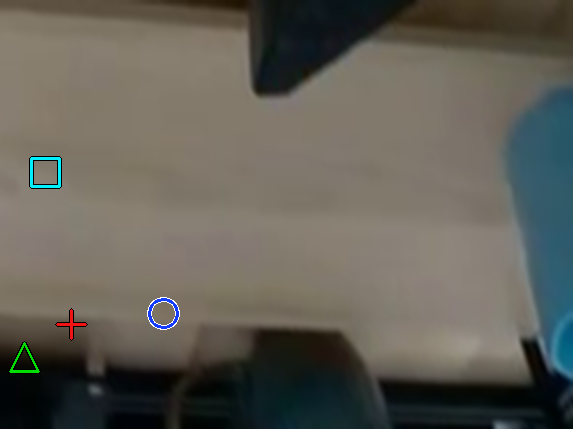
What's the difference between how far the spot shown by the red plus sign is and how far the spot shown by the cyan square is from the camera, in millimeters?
160 millimeters behind.
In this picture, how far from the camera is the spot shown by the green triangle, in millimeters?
Roughly 582 millimeters from the viewpoint.
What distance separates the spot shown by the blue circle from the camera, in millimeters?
Somewhere near 494 millimeters.
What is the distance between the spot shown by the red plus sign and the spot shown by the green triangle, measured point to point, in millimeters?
Just about 46 millimeters.
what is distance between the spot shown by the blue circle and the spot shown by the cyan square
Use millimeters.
Looks like 121 millimeters.
